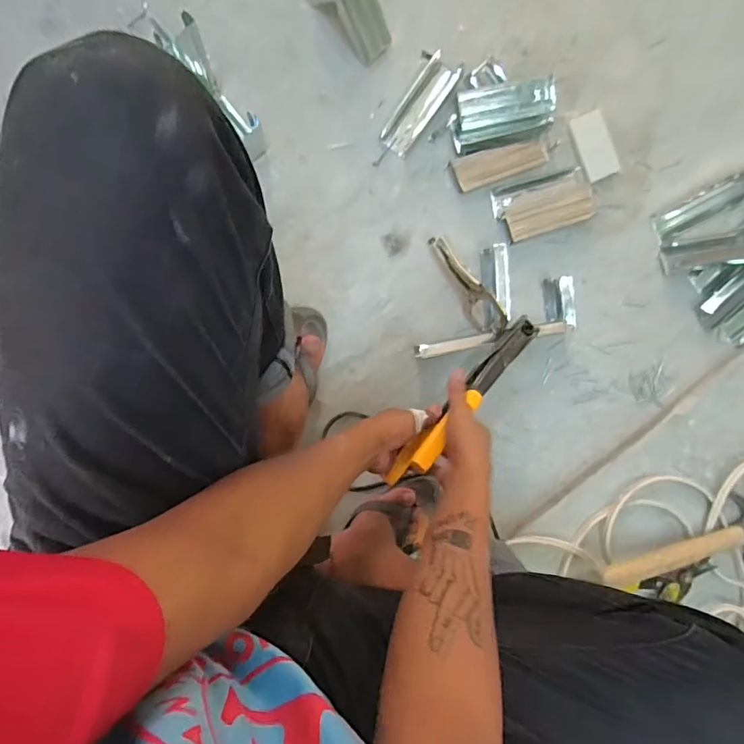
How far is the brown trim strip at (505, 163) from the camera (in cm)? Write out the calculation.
Edge pixels: (454, 178), (548, 149)
Real size ≈ 14.5 cm
Size in the image = √((548 − 454)² + (178 − 149)²) = 98 px
Focal length ≈ 490 px
Distance from the camera = focal length × real size ÷ size in the image = 490 × 14.5 ÷ 98 = 72.5 cm
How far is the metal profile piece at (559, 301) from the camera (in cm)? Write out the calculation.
Edge pixels: (564, 275), (568, 328)
Real size ≈ 7.8 cm
Size in the image = √((568 − 564)² + (328 − 275)²) = 53 px
Distance from the camera = focal length × real size ÷ size in the image = 490 × 7.8 ÷ 53 = 72.1 cm
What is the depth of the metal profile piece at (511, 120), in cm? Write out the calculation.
Edge pixels: (453, 126), (556, 105)
Real size ≈ 14.9 cm
Size in the image = √((556 − 453)² + (126 − 105)²) = 105 px
Distance from the camera = focal length × real size ÷ size in the image = 490 × 14.9 ÷ 105 = 69.5 cm
